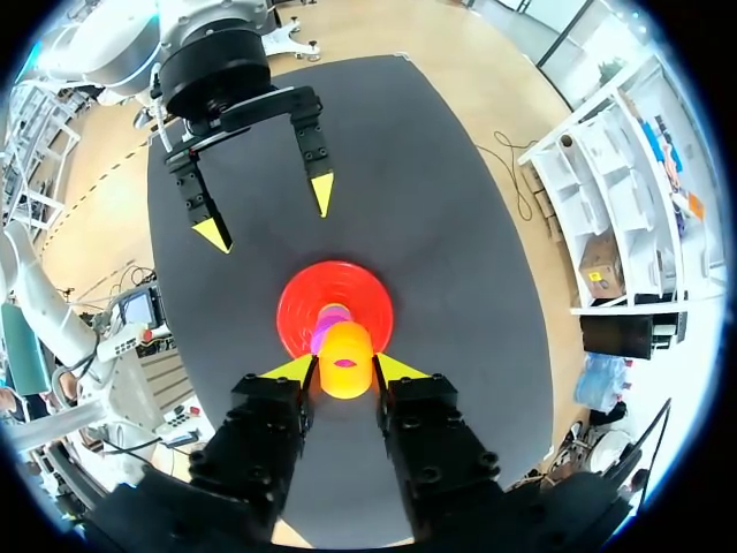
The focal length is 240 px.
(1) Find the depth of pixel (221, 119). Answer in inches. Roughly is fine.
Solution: 5
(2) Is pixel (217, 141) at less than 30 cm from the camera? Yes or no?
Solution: Yes
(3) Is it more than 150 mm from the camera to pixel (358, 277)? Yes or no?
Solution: Yes
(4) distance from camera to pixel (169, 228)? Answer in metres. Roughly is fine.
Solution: 0.35
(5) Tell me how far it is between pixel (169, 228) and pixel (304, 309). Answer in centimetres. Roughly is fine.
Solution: 30
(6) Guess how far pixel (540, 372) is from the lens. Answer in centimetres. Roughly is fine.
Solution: 36
